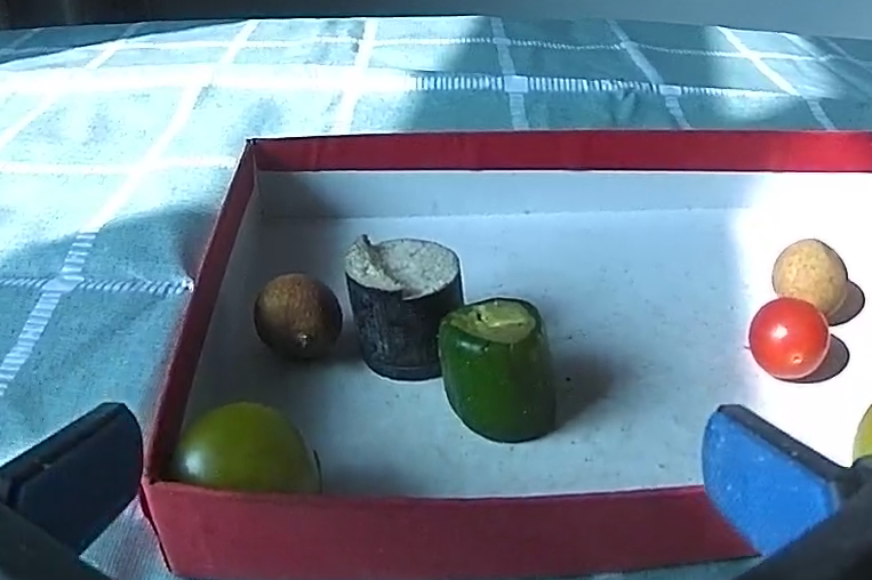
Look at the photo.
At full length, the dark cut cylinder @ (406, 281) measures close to 4 cm.
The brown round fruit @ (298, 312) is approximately 3 cm in width.
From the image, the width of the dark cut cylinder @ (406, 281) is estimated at 3 cm.
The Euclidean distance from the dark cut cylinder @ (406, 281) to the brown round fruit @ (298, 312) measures 3 cm.
